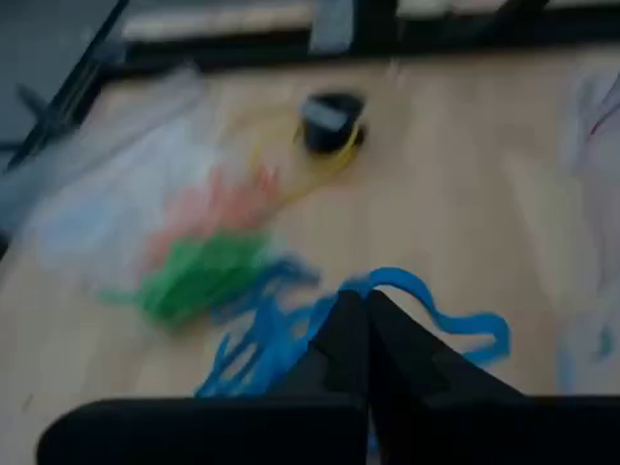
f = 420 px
The range from the camera to pixel <0, 243> is 40.2 centimetres.
Of pixel <302, 324> and pixel <553, 57>, the camera is farther from pixel <553, 57>.
The depth at pixel <510, 225> is 34.7 centimetres.
The range from the camera to pixel <230, 333> is 31.9 centimetres.
The depth at pixel <178, 283> is 30.3 centimetres.
Pixel <71, 376> appears at a camera distance of 31.6 centimetres.
